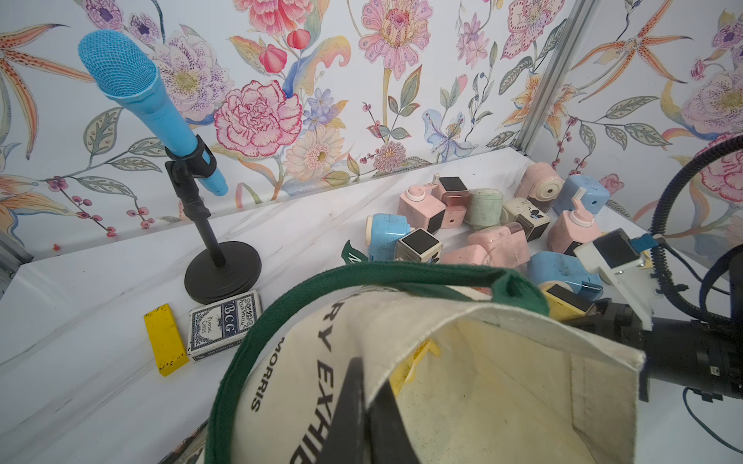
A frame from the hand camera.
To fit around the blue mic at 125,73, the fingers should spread 41 millimeters.
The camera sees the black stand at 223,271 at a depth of 402 millimeters.
